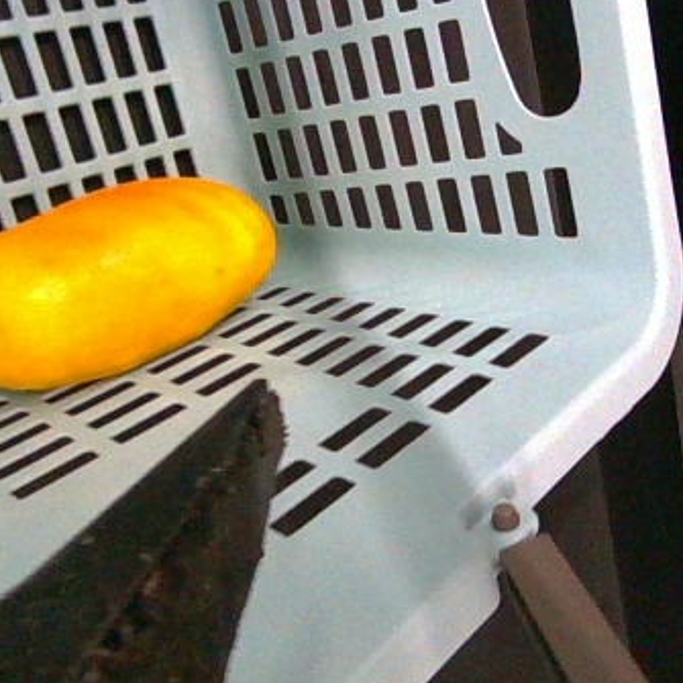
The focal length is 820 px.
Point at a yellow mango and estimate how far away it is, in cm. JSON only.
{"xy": [117, 278], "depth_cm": 25.9}
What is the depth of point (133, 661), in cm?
6.7
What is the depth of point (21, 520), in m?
0.206
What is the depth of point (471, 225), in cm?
29.4
